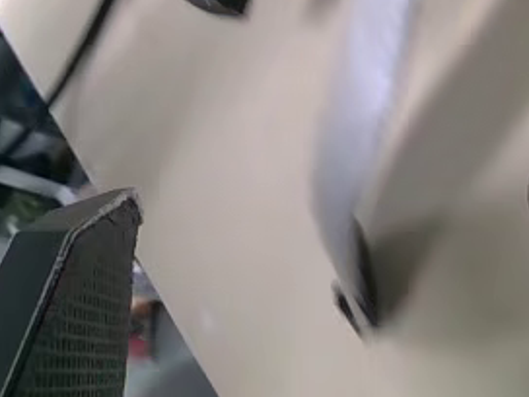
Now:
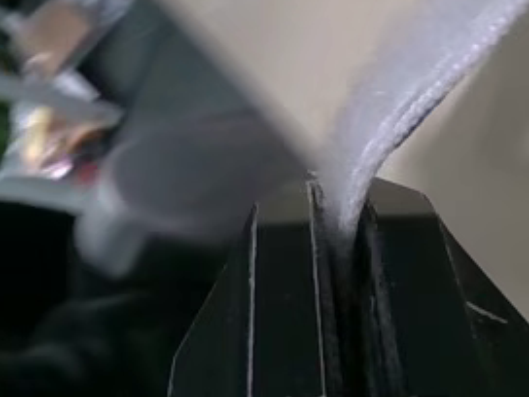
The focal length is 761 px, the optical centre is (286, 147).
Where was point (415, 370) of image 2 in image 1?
on the gripper
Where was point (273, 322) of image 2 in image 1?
on the gripper
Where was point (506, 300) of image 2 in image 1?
on the gripper
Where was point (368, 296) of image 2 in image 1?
on the gripper
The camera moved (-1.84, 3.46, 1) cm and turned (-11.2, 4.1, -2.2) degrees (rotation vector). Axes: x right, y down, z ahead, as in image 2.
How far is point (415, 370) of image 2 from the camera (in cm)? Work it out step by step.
In image 1: it moves with the camera, so can't triangulate
Depth ≈ 6.4 cm
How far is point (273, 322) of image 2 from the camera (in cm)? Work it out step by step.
In image 1: it moves with the camera, so can't triangulate
Depth ≈ 6.8 cm
